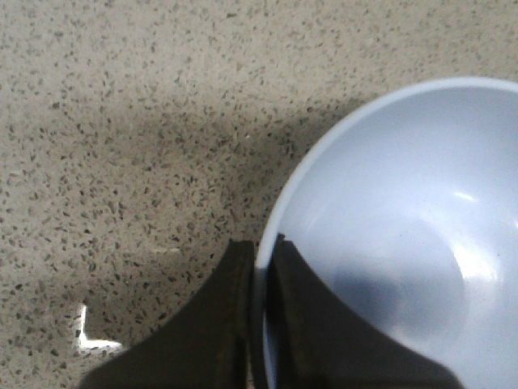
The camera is 16 cm above the work surface.
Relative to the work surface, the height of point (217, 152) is 0 cm.
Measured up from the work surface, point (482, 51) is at 0 cm.
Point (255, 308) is 5 cm above the work surface.
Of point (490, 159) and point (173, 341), point (490, 159) is lower.
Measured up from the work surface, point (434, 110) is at 4 cm.
